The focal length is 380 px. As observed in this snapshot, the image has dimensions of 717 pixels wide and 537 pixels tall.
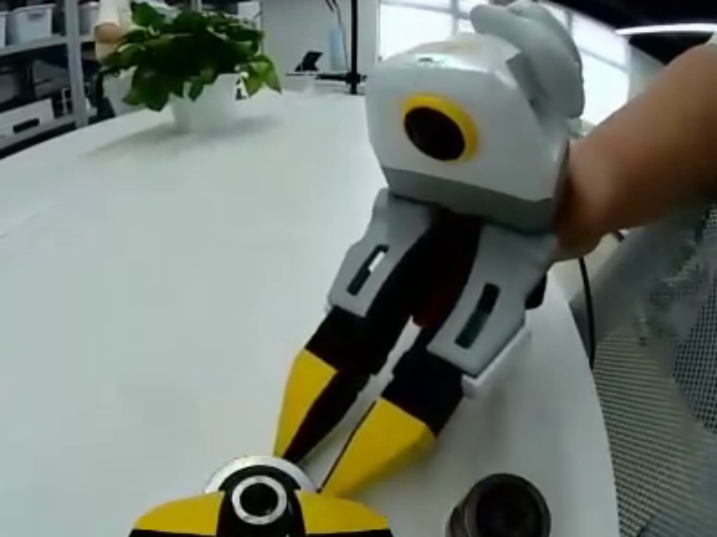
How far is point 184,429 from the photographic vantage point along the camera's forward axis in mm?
146

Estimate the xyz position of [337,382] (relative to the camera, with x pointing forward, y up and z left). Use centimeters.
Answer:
(14.3, -4.4, 0.7)

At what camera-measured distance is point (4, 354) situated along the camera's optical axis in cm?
15.6

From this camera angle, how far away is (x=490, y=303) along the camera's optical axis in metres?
0.135

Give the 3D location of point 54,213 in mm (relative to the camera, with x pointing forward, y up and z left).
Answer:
(338, 78, 343)

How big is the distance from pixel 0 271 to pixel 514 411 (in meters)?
0.412

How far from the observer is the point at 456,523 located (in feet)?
0.388

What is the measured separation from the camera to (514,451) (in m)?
0.163

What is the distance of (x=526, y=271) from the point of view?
0.433 ft

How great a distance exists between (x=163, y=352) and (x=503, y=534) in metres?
0.188

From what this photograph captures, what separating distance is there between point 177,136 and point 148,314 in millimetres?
613

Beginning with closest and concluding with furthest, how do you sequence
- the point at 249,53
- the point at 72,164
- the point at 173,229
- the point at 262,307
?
1. the point at 262,307
2. the point at 173,229
3. the point at 72,164
4. the point at 249,53

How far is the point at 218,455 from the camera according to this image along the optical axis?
13.9cm

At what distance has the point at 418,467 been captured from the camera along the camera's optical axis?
150mm

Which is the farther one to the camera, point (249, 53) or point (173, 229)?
point (249, 53)

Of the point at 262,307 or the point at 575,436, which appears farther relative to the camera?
the point at 262,307

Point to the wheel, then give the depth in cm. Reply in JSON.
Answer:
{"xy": [260, 500], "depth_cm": 11.1}

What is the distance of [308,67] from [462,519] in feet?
7.182
